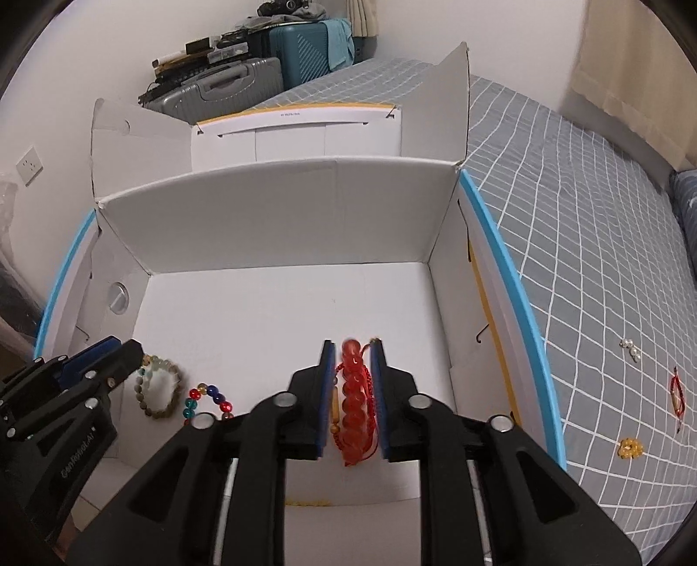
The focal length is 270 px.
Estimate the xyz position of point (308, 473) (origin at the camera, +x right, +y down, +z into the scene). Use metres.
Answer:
(-0.037, 0.145, 0.164)

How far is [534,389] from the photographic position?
10.0cm

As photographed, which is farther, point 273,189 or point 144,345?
point 144,345

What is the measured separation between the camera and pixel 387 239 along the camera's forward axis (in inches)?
9.54

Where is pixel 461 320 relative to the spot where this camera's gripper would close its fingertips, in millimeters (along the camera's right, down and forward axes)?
(79, -8, 63)

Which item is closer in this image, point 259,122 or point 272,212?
point 272,212

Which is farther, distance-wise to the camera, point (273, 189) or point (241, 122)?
point (241, 122)

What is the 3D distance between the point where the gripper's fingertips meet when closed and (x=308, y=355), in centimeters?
10.0

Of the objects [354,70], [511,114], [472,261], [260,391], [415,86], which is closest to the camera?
[472,261]

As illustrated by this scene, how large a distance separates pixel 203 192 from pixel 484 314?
8.79 inches

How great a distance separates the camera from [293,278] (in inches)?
10.17

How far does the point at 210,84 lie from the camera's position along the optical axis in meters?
0.516

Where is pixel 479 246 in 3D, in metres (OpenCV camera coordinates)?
(0.079, -0.024, 0.159)

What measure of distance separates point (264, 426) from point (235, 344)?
179 millimetres

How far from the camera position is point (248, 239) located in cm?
22.9

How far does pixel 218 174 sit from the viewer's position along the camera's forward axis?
168 mm

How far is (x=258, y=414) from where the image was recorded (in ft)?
0.218

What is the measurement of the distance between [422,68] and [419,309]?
1.039 metres

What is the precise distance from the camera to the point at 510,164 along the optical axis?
0.458 m

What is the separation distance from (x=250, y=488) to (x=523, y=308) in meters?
0.134

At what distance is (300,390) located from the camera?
0.273 feet

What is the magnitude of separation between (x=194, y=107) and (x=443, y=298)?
0.769 meters

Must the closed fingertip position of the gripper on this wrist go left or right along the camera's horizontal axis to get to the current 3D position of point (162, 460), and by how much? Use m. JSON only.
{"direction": "left", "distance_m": 0.050}

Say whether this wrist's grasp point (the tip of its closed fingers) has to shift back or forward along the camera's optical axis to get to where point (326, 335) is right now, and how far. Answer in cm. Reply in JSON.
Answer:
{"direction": "forward", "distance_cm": 9.9}

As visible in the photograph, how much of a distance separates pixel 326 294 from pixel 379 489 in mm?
177

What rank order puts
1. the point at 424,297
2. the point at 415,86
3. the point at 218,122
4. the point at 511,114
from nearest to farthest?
the point at 424,297
the point at 218,122
the point at 511,114
the point at 415,86

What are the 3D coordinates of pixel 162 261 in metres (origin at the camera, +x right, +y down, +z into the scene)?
(-0.214, -0.024, 0.239)
